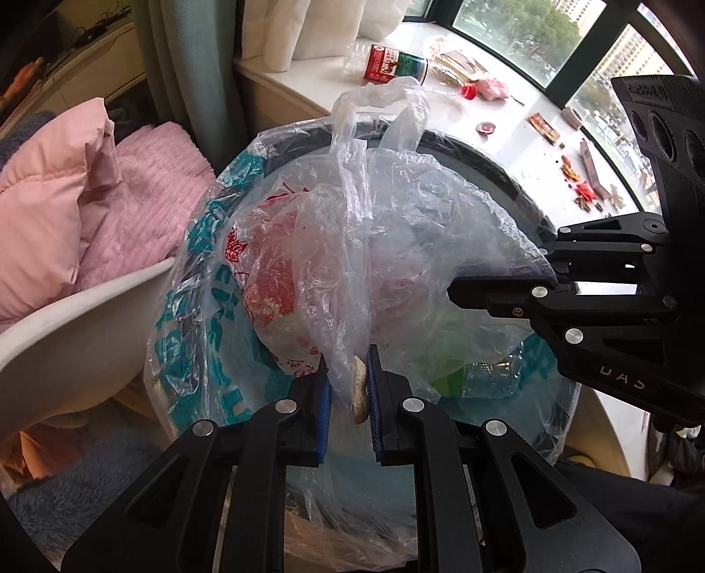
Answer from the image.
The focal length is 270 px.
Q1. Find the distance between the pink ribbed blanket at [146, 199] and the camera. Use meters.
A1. I'd estimate 0.240 meters.

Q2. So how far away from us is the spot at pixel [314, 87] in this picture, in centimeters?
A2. Close to 31.1 centimeters.

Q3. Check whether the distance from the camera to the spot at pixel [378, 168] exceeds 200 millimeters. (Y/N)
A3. N

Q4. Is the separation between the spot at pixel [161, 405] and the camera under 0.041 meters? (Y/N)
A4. N

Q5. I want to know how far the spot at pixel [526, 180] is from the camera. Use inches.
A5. Maybe 12.9 inches.

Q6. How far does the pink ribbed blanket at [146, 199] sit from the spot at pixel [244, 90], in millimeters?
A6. That's roughly 342 millimeters.

